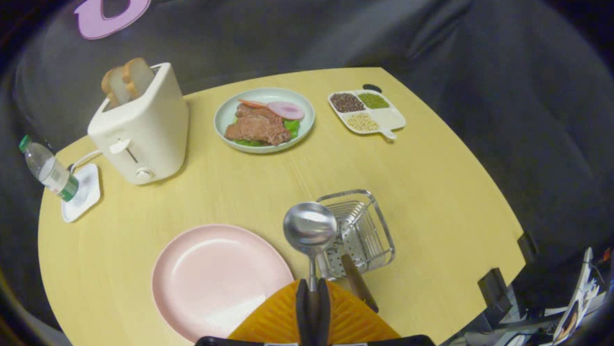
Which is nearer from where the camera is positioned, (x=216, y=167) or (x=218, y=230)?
(x=218, y=230)

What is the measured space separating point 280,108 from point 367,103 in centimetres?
22.1

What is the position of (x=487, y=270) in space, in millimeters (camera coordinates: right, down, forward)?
(330, 195, 276)

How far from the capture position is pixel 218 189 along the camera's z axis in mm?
360

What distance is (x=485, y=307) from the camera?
225mm

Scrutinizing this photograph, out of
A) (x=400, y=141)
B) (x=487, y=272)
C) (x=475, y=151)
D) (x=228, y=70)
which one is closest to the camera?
(x=487, y=272)

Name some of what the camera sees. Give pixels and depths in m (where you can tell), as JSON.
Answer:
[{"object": "brown handle", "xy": [359, 281], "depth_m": 0.193}, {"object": "small white tray", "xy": [86, 194]}, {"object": "plate", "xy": [214, 278], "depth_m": 0.259}, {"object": "spoon", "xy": [310, 229]}, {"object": "holder", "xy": [355, 232], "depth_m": 0.318}]

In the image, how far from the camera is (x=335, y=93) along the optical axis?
1.803ft

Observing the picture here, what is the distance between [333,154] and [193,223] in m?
0.289

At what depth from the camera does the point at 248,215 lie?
33.7 cm

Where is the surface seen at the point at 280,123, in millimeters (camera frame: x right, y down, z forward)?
(-51, -108, 420)

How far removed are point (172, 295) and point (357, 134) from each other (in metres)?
0.484

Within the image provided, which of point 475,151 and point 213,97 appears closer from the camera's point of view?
point 213,97

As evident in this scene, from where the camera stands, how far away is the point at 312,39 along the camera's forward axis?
59.9 centimetres

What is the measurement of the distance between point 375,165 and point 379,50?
0.569 metres

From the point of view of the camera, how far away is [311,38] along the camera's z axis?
0.596 meters

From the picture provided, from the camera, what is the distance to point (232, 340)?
0.059 metres

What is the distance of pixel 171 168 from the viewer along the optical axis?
1.132ft
